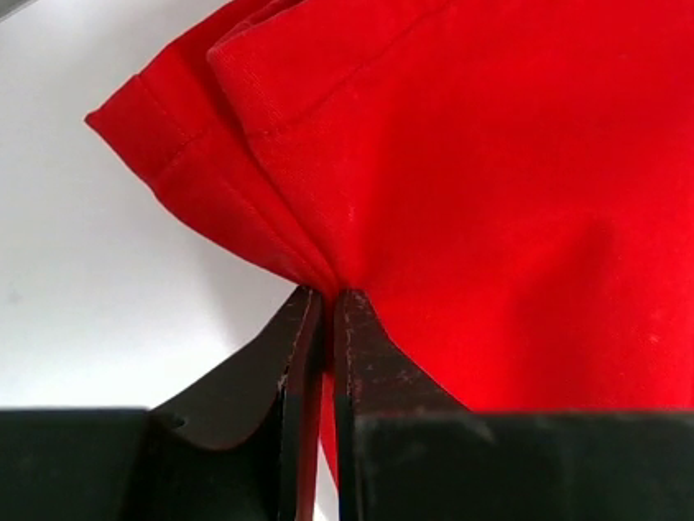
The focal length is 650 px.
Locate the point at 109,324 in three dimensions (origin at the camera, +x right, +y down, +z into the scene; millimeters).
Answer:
(-69, 19, 188)

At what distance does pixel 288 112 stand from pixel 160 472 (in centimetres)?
10.1

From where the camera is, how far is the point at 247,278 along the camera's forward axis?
0.635 ft

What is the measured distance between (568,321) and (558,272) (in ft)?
0.049

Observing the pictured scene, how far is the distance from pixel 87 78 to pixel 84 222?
0.131 ft

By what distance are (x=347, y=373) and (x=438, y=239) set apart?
0.244 feet

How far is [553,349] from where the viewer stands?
0.182 m

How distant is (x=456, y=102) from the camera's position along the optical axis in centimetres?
15.8

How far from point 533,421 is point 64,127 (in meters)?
0.172

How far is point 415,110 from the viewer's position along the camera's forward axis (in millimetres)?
153

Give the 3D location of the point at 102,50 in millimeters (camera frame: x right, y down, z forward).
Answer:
(-67, -58, 173)

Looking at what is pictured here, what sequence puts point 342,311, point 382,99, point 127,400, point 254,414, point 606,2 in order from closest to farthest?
point 254,414
point 342,311
point 382,99
point 606,2
point 127,400

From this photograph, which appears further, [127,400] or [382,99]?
[127,400]

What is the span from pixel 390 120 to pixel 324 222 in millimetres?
30

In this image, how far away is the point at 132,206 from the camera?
0.600ft

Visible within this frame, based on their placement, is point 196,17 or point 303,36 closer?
point 303,36

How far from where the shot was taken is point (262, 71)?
129mm

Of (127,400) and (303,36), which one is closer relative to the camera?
(303,36)

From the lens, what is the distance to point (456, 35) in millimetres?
152

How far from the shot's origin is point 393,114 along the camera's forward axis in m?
0.150

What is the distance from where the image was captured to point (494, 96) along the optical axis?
16.2 cm

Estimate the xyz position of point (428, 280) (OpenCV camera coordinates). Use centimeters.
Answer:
(2.0, 0.5, 16.2)

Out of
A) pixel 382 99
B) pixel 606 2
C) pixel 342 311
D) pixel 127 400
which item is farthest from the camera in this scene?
pixel 127 400
